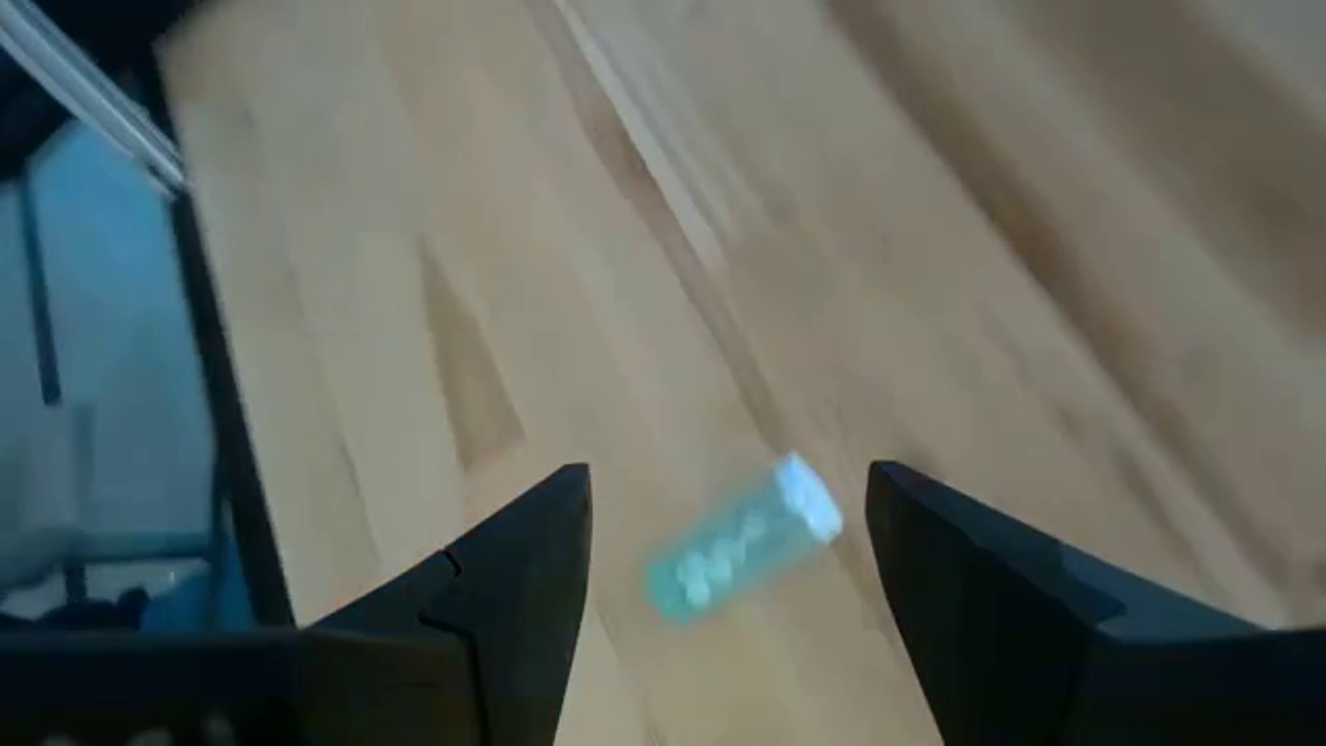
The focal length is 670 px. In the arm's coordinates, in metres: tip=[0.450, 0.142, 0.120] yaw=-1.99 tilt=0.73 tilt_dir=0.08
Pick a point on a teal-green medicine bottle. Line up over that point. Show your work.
Teal-green medicine bottle: pixel (767, 529)
Where the gripper would land: (857, 523)
Gap right in the picture ≈ -0.023 m
Gap up in the picture ≈ -0.002 m
Picture right, in the arm's axes = (cos(yaw), sin(yaw)) = (cos(-1.99), sin(-1.99)) = (-0.407, -0.913)
Picture up, in the arm's axes = (-sin(yaw), cos(yaw)) = (0.913, -0.407)
Move = gap right × picture right + gap up × picture up = -0.023 × (-0.407, -0.913) + (-0.002) × (0.913, -0.407) = (0.008, 0.022) m
Goal = tip + move = (0.450, 0.142) + (0.008, 0.022) = (0.458, 0.164) m
Distance to move = √(0.008² + 0.022²) = 0.023 m
Lined up already (within 0.02 m)? 0.023 ≥ 0.02, so no
